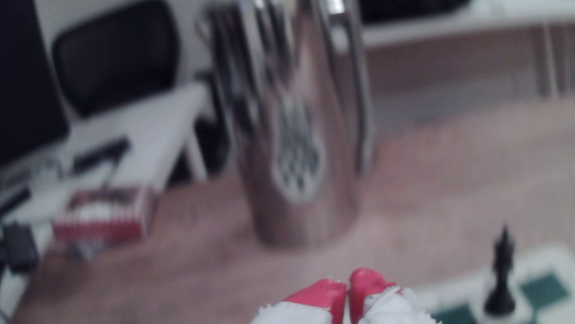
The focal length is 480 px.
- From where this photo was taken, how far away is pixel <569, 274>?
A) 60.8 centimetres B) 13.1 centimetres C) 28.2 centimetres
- C
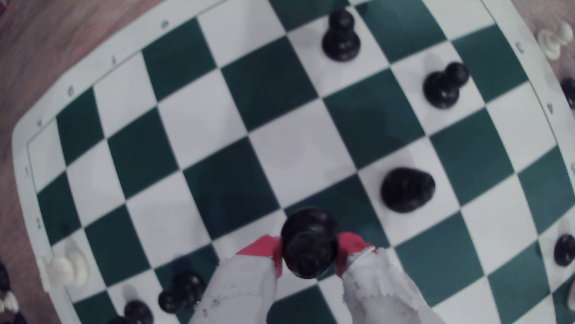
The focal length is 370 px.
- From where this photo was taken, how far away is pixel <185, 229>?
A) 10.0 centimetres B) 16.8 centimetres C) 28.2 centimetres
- B
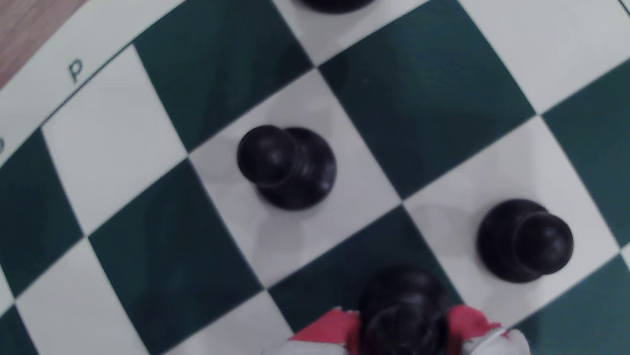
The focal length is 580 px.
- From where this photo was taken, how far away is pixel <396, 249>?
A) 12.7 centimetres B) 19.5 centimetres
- A
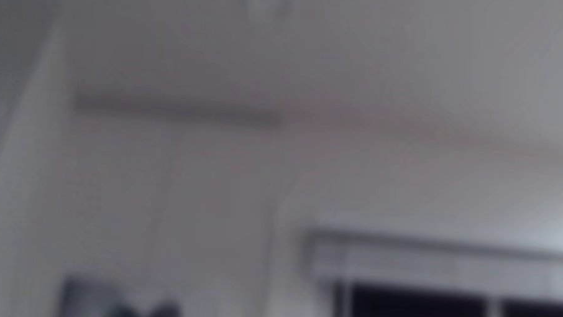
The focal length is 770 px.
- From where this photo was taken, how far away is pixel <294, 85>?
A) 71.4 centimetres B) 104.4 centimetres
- B
